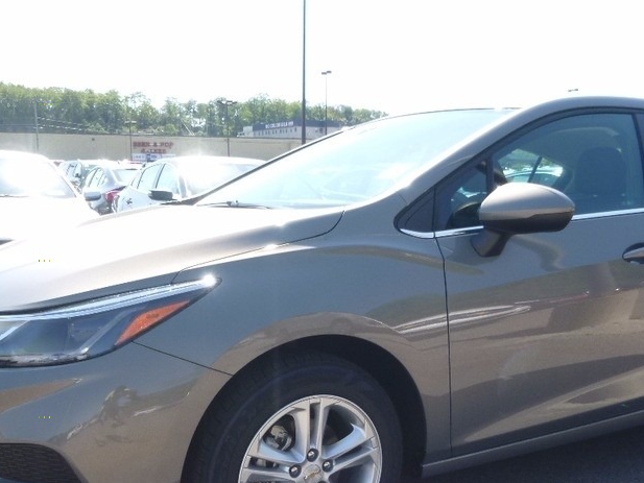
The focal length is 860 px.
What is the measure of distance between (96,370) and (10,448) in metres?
0.35

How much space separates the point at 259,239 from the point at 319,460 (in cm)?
75

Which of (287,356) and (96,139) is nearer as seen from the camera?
(287,356)

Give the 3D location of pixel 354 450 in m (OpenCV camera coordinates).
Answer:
(0.11, 0.71, 2.86)

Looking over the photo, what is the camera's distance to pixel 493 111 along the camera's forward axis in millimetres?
3545

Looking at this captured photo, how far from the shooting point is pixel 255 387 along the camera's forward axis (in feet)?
8.66

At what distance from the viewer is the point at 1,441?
2.48 metres

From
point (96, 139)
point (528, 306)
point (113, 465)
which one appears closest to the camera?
point (113, 465)

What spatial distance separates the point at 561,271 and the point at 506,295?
290 millimetres

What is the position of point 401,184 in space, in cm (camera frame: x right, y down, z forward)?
(29, -21, 315)

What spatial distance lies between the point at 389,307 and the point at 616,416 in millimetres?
1288

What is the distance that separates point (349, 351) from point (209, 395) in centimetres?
54

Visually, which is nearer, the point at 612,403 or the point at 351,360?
the point at 351,360

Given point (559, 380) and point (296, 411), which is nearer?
point (296, 411)

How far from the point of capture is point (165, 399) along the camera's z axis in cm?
250

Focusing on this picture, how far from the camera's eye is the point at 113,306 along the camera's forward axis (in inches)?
101

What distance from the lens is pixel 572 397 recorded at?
3.30 m

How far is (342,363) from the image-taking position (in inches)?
110

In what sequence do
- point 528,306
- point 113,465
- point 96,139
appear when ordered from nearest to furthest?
point 113,465, point 528,306, point 96,139

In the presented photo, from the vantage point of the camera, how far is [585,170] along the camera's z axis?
3.56m

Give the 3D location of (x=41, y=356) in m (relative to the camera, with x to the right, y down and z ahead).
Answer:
(-0.81, 0.33, 2.50)

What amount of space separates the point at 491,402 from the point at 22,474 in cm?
160

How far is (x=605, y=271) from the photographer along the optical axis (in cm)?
333
